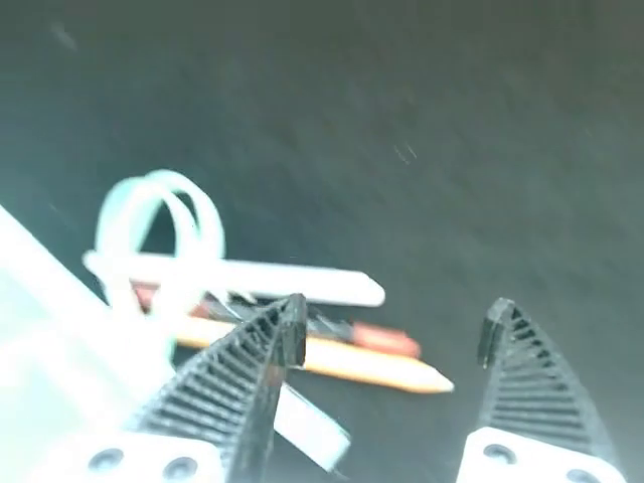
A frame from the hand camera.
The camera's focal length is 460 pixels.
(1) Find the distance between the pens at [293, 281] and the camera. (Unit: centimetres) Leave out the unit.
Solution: 23.5
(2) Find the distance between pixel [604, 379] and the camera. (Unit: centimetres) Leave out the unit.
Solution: 21.1
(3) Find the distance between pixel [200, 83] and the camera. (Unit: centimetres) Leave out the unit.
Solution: 28.3
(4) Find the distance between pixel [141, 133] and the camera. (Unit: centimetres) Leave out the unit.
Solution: 27.7
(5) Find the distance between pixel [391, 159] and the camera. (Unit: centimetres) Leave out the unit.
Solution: 25.3
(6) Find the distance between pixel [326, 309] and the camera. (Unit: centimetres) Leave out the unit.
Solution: 23.1
